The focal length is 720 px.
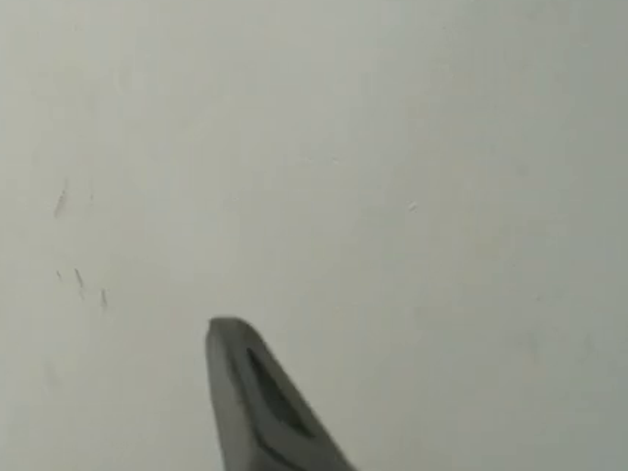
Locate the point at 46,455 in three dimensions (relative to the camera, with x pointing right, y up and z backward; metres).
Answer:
(-0.185, -0.158, -0.490)

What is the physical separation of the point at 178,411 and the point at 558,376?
230 millimetres

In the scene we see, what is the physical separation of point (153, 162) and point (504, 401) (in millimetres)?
260

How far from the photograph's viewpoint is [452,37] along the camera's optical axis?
46.3 centimetres

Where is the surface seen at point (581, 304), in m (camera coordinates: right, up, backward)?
(0.148, -0.041, -0.494)

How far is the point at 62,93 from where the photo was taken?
0.45 m

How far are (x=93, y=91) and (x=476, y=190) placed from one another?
238 mm

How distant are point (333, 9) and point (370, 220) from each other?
0.13 meters

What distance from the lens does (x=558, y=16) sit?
465mm

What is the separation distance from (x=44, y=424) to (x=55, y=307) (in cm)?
8.7

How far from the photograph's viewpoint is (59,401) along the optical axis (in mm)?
484

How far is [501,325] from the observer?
49.3 centimetres

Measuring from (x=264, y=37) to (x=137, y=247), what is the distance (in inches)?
6.01

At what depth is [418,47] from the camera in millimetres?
463

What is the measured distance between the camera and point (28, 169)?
1.497 feet

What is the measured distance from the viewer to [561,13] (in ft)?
1.53

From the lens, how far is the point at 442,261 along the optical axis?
0.48 metres

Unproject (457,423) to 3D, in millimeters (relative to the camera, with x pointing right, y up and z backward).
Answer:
(83, -117, -502)
